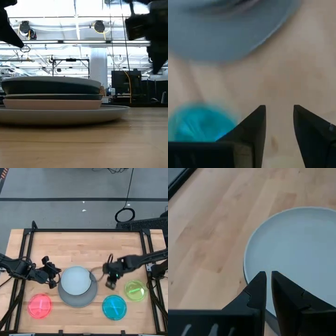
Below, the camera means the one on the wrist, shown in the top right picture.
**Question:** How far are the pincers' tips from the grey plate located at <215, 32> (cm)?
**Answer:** Around 14.6 cm, I'd say.

